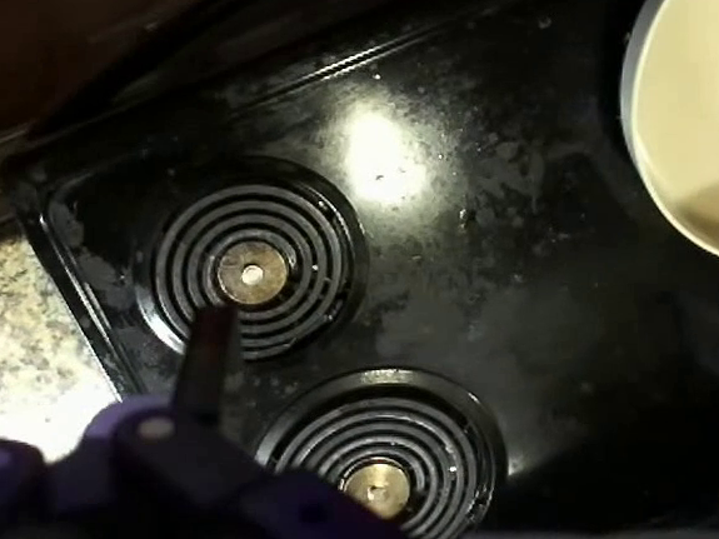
Q1. I need the actual distance from point (534, 478) to point (274, 183), not the on-screen one. Roughly is fine. Reply in plain English.
A1. Measured in 3D, the distance from point (534, 478) to point (274, 183) is 39 centimeters.

Q2. depth of point (534, 478)
Roughly is fine. Reply in plain English.
A2. The distance from the camera to point (534, 478) comes out to 88 centimeters.

Q3. Is the camera more than 40 centimeters away from point (281, 335)? (Y/N)
A3. Y

Q4. Distance of point (279, 353) from the lens? Roughly is fine. Reply in plain English.
A4. From the look of it, point (279, 353) is 77 centimeters from the camera.

Q5. Depth of point (178, 21) from the viewer? Roughly is fine. Reply in plain English.
A5. From the viewpoint of this photo, point (178, 21) is 73 centimeters away.

Q6. Estimate depth: point (220, 74). Roughly is fine. Reply in plain English.
A6. The scene depth at point (220, 74) is 69 centimeters.

Q7. Straight-line distance, point (569, 149) to point (281, 335)? Roughly is fine. Reply in plain English.
A7. The straight-line distance between point (569, 149) and point (281, 335) is 28 centimeters.

